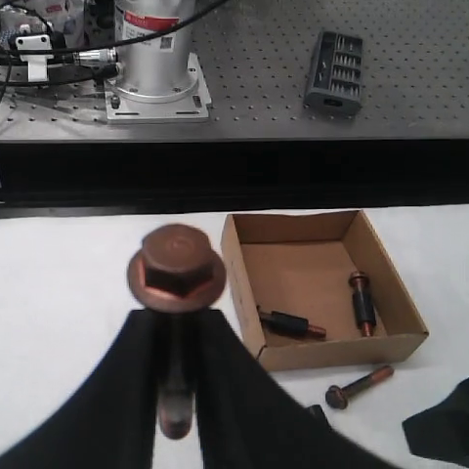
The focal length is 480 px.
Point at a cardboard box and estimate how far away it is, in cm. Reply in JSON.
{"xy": [289, 264], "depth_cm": 52.1}
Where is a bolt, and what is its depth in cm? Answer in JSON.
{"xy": [337, 396], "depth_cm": 41.0}
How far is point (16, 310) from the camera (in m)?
0.460
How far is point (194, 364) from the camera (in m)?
0.105
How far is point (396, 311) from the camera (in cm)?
45.5
